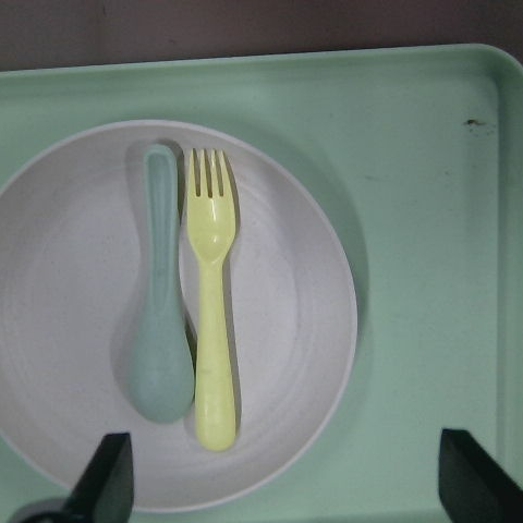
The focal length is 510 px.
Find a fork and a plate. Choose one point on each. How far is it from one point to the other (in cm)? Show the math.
Fork: at (210, 196), depth: about 26.1 cm
Plate: at (52, 275), depth: about 27.1 cm
Gap in the image plane: about 9.4 cm
Depth gap = 27.1 - 26.1 = 1.0 cm
Total distance = sqrt(gap in the image plane^2 + depth gap^2) = sqrt(9.4^2 + 1.0^2) = 9.5 cm
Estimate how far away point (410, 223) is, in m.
0.27
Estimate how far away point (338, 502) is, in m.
0.29
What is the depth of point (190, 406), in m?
0.28
